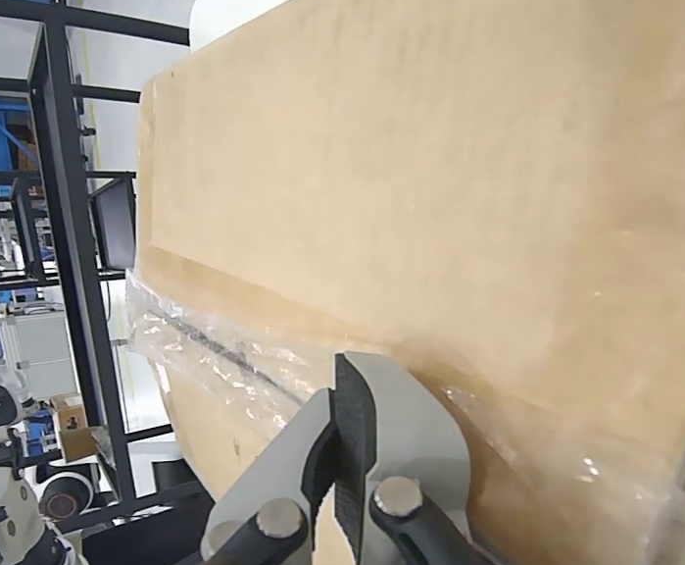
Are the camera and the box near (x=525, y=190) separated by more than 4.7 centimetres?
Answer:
yes
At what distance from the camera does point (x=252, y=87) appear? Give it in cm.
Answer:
The depth is 19.1 centimetres.
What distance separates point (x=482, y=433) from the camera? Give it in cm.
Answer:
I'd say 11.3 centimetres.
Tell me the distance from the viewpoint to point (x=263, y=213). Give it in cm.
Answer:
19.0 centimetres or so.
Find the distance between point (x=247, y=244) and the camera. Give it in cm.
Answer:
20.2 centimetres.
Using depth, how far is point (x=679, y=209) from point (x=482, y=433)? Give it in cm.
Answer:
Approximately 6.4 centimetres.
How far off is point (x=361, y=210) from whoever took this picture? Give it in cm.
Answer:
Point (x=361, y=210) sits about 14.6 centimetres away.
